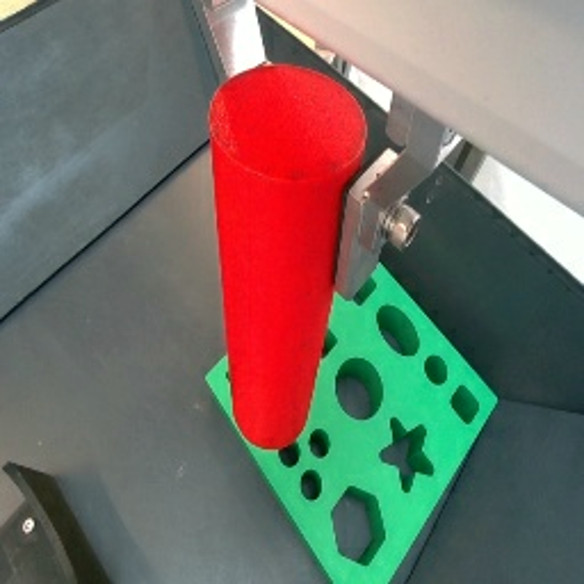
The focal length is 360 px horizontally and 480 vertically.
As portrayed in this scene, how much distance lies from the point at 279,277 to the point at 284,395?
69 mm

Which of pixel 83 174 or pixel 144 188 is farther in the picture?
pixel 144 188

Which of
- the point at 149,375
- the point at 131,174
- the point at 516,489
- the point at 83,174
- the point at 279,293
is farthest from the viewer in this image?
the point at 131,174

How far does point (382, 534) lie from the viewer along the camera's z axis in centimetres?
34.8

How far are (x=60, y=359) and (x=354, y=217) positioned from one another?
44.4 cm

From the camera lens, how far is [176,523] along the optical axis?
1.240 feet

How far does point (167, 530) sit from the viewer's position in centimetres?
37.5

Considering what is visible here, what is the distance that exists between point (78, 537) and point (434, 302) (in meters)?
0.449

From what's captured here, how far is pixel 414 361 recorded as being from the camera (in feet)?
1.320

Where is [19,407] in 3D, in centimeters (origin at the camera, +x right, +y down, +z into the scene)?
(-31.1, 10.1, 41.2)

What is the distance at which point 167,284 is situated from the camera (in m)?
0.478

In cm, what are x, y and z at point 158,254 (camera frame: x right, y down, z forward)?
(-17.6, -3.9, 49.3)

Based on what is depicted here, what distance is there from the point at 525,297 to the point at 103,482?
1.573ft

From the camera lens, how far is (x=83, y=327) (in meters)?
0.450

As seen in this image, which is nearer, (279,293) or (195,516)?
(279,293)

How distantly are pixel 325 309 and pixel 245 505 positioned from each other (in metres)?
0.291

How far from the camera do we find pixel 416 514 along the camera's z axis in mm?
345

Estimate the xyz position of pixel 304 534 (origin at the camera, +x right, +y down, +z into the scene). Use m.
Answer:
(0.018, 0.173, 0.335)

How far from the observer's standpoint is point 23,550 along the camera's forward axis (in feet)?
1.170

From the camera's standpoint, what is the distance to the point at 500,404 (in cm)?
43.1

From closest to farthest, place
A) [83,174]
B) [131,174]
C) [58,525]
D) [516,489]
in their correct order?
[58,525] → [516,489] → [83,174] → [131,174]

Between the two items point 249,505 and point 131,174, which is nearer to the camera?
point 249,505

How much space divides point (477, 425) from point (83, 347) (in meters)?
0.466
